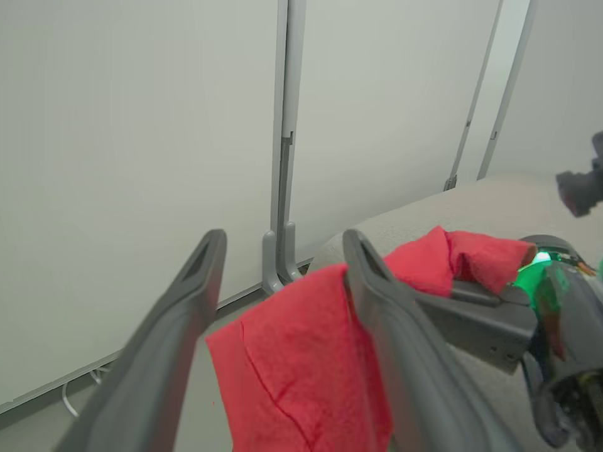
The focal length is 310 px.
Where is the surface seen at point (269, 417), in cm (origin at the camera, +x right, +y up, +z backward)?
(-1.5, -9.3, -15.0)

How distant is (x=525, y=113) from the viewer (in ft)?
3.984

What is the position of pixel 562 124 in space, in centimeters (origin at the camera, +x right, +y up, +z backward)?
(98.1, 38.1, -113.0)

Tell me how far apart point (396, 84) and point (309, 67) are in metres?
0.371

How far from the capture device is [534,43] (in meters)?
1.122

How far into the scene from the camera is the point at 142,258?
2.012 ft

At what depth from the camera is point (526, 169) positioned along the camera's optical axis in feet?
4.158

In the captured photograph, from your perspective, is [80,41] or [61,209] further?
[61,209]

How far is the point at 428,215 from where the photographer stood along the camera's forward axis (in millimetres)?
699

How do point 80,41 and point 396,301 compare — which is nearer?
point 396,301

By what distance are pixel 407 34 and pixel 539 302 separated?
98.2 centimetres

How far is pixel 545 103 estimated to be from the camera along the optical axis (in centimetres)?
115.0

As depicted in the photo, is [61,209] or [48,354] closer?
[61,209]

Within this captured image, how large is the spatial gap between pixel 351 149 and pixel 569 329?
85.3 cm

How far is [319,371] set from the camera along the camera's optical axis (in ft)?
0.483

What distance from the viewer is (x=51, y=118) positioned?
428mm

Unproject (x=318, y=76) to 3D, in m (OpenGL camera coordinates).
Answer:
(0.042, 0.370, -0.744)

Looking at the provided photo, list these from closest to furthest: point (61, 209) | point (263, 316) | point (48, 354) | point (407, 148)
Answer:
point (263, 316)
point (61, 209)
point (48, 354)
point (407, 148)

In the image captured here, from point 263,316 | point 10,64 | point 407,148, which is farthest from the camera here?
point 407,148

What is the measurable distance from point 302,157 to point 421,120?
583mm

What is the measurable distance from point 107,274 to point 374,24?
877 millimetres

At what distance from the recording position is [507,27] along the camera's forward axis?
1.154m

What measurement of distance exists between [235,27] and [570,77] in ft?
4.007
